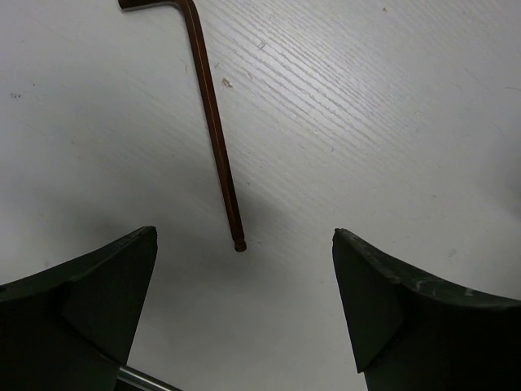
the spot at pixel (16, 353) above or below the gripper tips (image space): below
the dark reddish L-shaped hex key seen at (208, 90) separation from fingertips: 9 centimetres
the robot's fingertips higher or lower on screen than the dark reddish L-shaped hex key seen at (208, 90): lower
